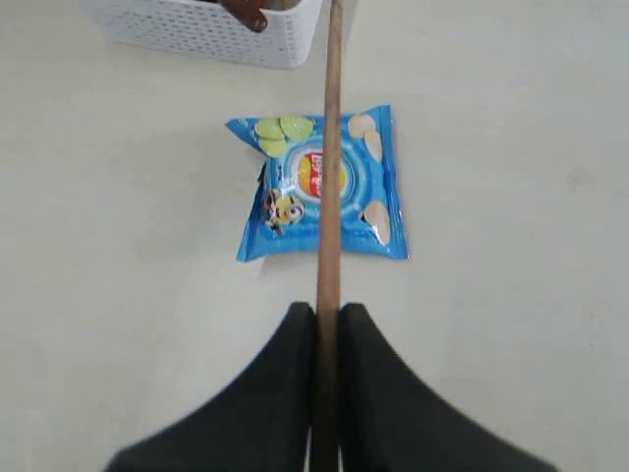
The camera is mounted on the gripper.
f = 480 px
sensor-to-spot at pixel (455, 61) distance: 432 millimetres
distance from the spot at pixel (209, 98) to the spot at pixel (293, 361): 391 millimetres
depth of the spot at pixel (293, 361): 86 millimetres
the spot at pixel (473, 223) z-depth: 394 millimetres
